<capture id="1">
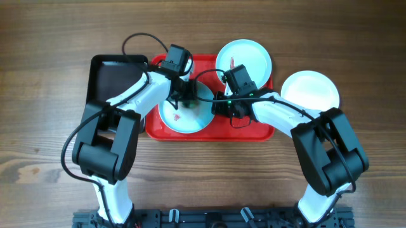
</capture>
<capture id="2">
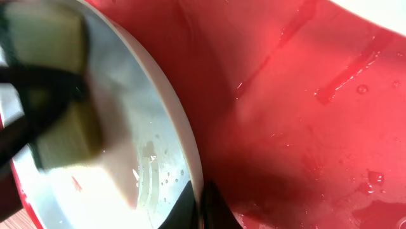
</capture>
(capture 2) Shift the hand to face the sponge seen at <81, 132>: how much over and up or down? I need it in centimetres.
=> 7 left, then 1 up
